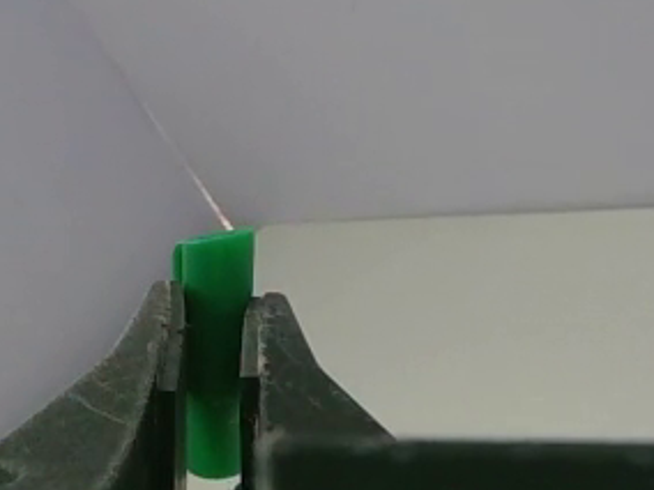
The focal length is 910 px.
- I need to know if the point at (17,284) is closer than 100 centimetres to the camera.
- Yes
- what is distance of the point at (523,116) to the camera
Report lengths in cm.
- Around 66.9 centimetres
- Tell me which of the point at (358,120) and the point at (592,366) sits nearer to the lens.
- The point at (592,366)
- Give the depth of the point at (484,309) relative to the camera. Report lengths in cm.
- Around 65.9 centimetres
